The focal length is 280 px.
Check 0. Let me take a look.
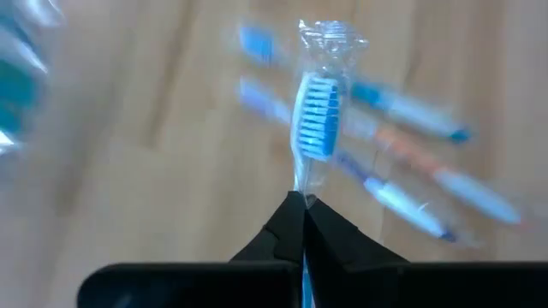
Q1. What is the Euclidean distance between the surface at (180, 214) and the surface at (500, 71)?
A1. Best guess: 34 cm.

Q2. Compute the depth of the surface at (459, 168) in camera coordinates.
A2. Roughly 26 cm from the viewpoint.

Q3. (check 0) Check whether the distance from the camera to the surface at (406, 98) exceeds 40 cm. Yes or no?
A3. no

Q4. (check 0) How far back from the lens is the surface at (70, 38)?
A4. About 28 cm from the camera.

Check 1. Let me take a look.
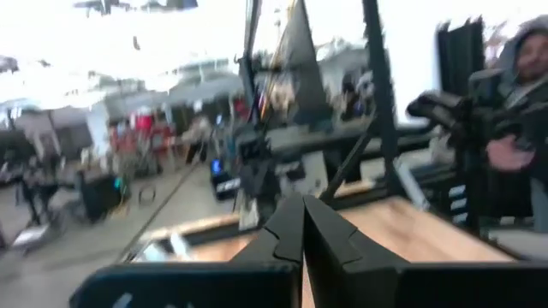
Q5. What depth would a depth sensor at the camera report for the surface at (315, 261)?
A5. Around 8 cm.

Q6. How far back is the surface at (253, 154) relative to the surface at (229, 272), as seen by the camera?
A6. That's about 61 cm.

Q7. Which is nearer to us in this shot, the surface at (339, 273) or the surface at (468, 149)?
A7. The surface at (339, 273) is closer to the camera.

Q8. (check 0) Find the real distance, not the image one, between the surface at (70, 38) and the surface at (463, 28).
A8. 40 cm or so.

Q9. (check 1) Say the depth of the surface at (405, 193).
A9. Looks like 76 cm.

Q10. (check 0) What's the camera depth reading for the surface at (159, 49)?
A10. Estimated at 28 cm.

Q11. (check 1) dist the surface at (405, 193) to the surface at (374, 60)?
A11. Approximately 37 cm.

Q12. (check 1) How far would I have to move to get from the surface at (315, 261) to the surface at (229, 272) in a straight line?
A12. Around 5 cm, point to point.

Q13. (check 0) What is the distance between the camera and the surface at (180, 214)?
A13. Approximately 25 cm.

